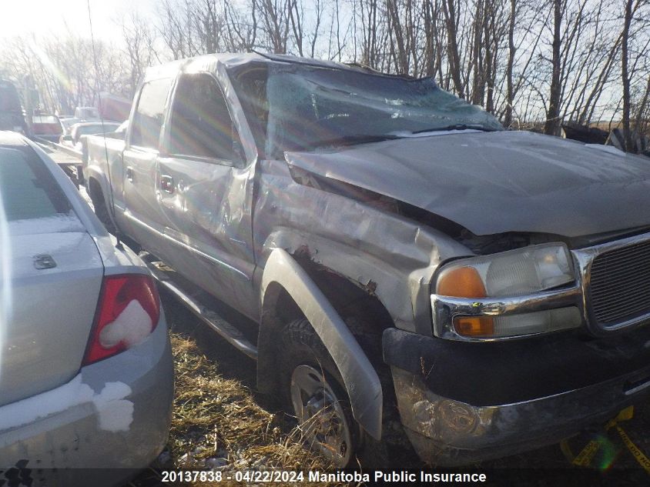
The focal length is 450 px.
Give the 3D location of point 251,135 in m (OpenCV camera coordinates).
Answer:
(-0.40, -0.59, 2.47)

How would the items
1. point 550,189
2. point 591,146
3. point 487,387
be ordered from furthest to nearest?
point 591,146, point 550,189, point 487,387

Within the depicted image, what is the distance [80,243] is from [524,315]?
1.66m

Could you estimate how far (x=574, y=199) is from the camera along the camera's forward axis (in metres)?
1.60

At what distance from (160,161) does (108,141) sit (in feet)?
5.71

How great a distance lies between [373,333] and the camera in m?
1.75

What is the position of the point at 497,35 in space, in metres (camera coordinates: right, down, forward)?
(3.21, -3.87, 8.40)

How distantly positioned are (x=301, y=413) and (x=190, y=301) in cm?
123

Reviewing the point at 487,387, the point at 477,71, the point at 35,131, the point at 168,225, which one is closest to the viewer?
the point at 487,387

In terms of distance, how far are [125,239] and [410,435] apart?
4758 millimetres

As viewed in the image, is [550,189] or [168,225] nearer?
[550,189]

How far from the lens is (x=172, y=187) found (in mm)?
3144

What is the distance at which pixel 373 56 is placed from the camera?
1076 cm

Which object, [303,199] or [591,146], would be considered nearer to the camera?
[303,199]

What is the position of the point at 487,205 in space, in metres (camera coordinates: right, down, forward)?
(0.55, -0.13, 1.53)

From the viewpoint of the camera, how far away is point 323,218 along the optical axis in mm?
1889

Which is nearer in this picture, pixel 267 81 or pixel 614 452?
pixel 614 452

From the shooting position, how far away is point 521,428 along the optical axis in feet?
4.58

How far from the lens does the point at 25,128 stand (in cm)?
2128

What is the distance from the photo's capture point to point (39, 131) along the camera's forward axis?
74.2ft

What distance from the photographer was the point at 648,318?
1.65m

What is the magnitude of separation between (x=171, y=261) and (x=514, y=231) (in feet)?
9.14

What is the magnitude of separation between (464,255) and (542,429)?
1.95ft
